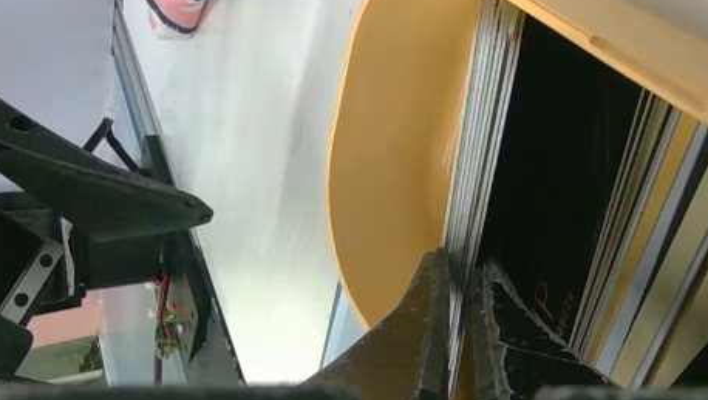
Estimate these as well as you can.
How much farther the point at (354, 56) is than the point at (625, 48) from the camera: 7.7 centimetres.
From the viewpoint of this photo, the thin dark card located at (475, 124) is 16.2 centimetres away.
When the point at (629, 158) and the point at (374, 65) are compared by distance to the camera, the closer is the point at (629, 158).
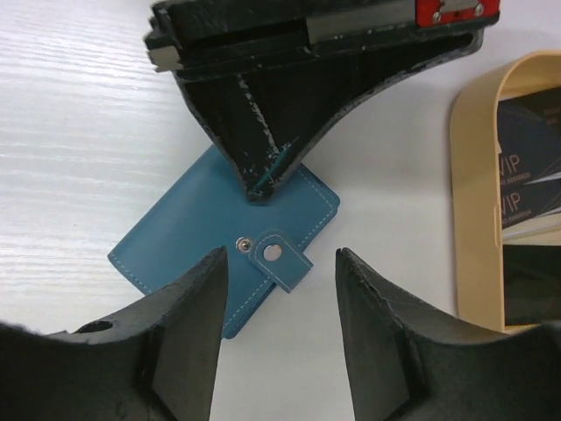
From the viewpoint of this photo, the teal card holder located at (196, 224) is 19.4 centimetres away.
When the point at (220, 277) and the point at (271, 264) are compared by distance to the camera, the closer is the point at (220, 277).
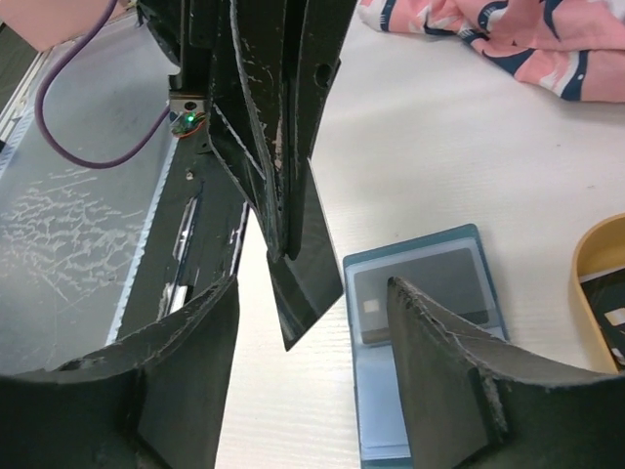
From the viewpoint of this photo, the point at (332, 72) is 17.3 centimetres away.
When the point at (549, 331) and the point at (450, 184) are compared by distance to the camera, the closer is the point at (549, 331).
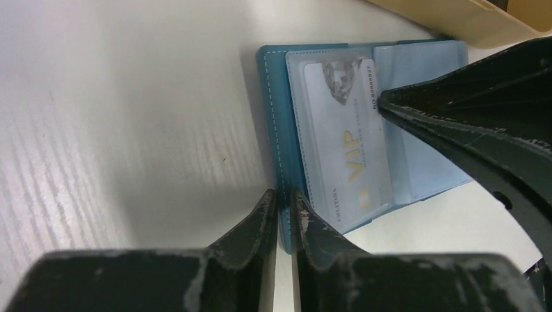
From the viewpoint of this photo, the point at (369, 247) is 18.3 centimetres away.
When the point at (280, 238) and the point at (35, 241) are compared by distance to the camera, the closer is the point at (35, 241).
